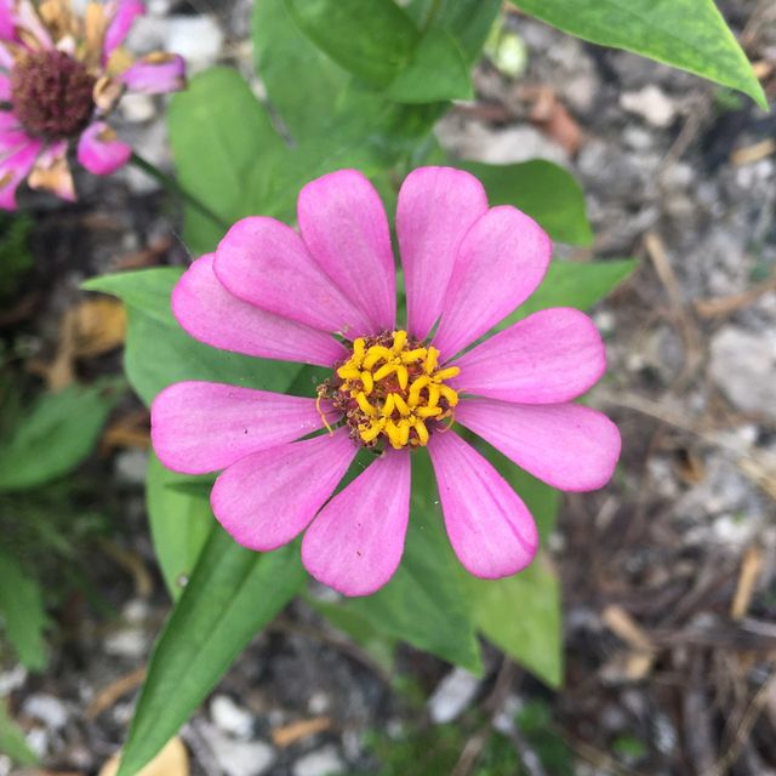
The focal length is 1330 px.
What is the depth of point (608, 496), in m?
0.27
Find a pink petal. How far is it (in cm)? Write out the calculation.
Position in the image: (223, 423)
Edge pixels: (150, 432), (319, 415)
Size in pixels = sqrt((319 - 150)**2 + (432 - 415)**2) = 170 px
True size ~ 2.0 cm
Distance = focal length * true size / size in pixels = 1330 * 2.0 / 170 = 15.6 cm
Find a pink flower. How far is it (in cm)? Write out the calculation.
Position in the image: (384, 378)
Edge pixels: (155, 400), (603, 371)
Size in pixels = sqrt((603 - 155)**2 + (400 - 371)**2) = 449 px
True size ~ 5.4 cm
Distance = focal length * true size / size in pixels = 1330 * 5.4 / 449 = 16.0 cm
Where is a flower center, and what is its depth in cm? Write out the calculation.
Position in the image: (392, 391)
Edge pixels: (318, 387), (457, 394)
Size in pixels = sqrt((457 - 318)**2 + (394 - 387)**2) = 139 px
True size ~ 1.8 cm
Distance = focal length * true size / size in pixels = 1330 * 1.8 / 139 = 17.2 cm
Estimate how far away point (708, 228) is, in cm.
27.0
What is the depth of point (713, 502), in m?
0.27
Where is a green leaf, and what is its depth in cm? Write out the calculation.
Position in the image: (173, 344)
Edge pixels: (84, 284), (280, 391)
Size in pixels = sqrt((280 - 84)**2 + (391 - 284)**2) = 223 px
True size ~ 3.1 cm
Distance = focal length * true size / size in pixels = 1330 * 3.1 / 223 = 18.5 cm
